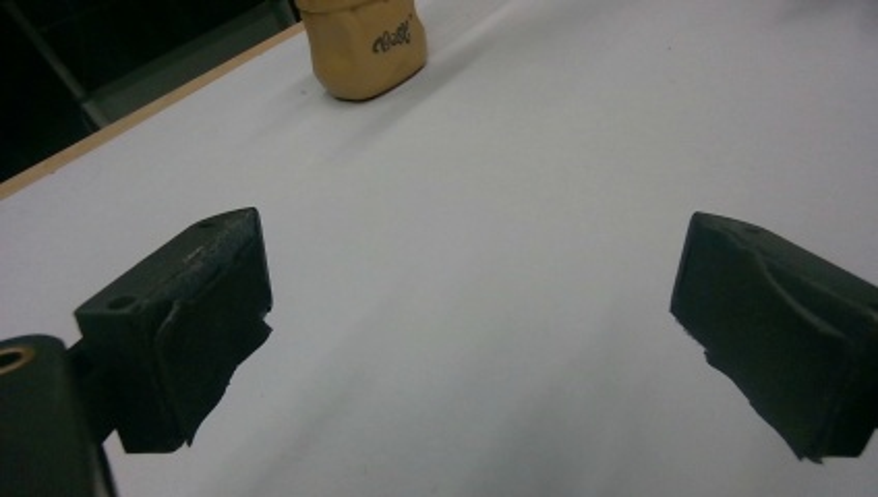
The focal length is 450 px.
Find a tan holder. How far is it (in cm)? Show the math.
Location: (367, 38)
Edge pixels: (311, 50), (425, 50)
Span in the image = 425 - 311 = 114 px
True span ≈ 7.9 cm
Depth = focal length * true span / span in the image = 450 * 7.9 / 114 = 31.2 cm
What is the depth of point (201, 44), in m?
1.534
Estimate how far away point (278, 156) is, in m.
0.286
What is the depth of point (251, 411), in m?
0.160
